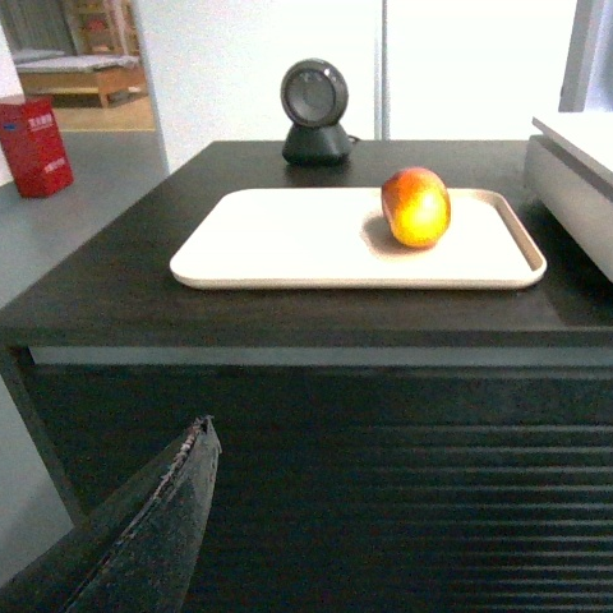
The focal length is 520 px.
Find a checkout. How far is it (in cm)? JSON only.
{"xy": [340, 321], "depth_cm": 36.5}
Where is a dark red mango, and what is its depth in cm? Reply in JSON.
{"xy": [415, 208], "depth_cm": 43.9}
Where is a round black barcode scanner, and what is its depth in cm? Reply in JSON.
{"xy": [314, 114], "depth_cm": 70.7}
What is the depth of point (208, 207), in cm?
57.8
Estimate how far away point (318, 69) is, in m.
0.69
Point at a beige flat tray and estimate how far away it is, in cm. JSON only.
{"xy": [289, 244], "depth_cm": 47.9}
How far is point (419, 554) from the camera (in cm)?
45.8
